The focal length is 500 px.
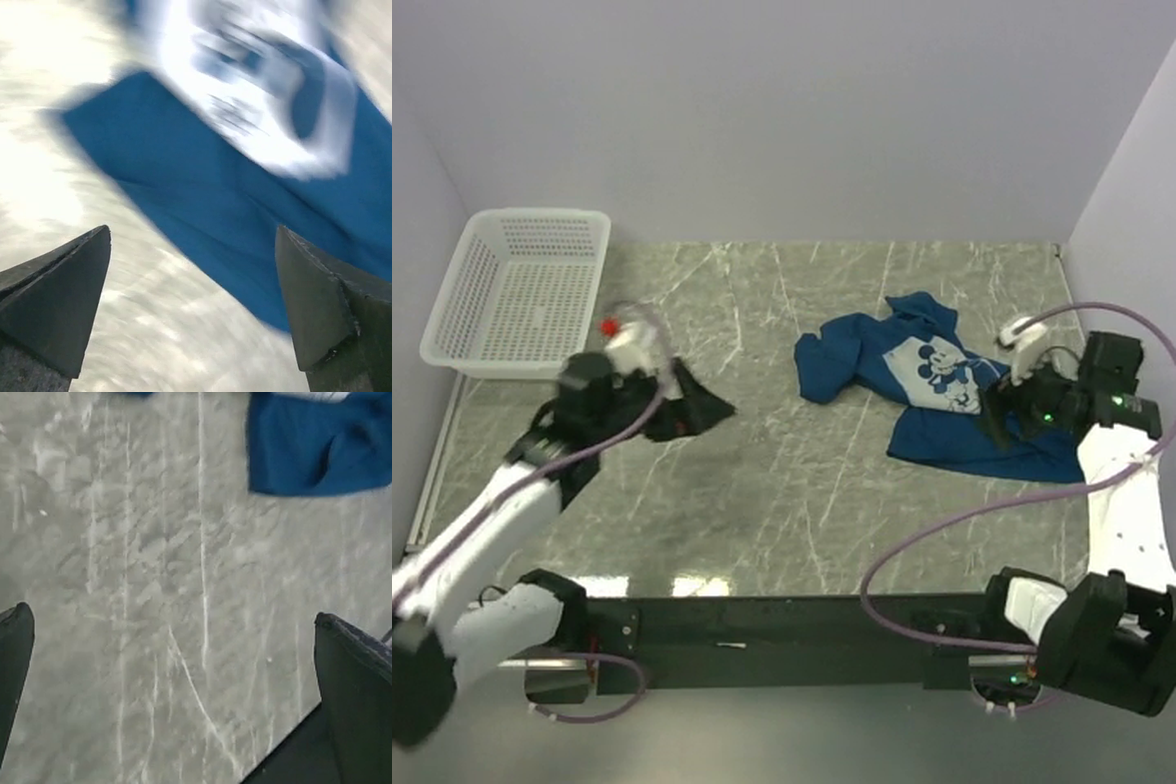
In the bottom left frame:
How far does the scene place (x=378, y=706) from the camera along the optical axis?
9.9 centimetres

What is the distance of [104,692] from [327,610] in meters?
0.284

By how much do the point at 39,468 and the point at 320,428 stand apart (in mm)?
329

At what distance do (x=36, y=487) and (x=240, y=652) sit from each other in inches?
8.59

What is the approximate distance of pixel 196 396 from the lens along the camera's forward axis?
1.357 ft

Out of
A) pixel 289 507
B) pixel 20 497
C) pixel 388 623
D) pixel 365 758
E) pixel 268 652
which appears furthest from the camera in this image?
pixel 388 623

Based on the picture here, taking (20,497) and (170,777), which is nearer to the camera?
(20,497)

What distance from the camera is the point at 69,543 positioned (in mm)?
323

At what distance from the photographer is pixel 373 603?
605 mm

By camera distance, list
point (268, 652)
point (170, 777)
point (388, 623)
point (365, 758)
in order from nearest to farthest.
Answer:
point (365, 758) → point (170, 777) → point (268, 652) → point (388, 623)

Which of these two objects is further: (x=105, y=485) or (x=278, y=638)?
(x=278, y=638)

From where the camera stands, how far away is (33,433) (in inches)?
12.17

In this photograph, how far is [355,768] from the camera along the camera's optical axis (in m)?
0.113

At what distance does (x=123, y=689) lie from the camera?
1.136 ft

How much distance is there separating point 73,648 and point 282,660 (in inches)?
8.70

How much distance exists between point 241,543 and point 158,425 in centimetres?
12.6

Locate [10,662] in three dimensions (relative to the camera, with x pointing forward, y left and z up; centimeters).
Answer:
(13.3, 4.9, -2.0)

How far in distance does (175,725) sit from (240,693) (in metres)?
0.074

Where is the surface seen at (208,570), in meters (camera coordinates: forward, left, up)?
(0.411, -0.010, 0.014)

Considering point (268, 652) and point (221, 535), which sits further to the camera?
point (268, 652)

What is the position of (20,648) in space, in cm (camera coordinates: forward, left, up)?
(14.0, 4.9, -1.7)

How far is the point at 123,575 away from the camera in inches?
13.83

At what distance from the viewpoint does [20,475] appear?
301 millimetres
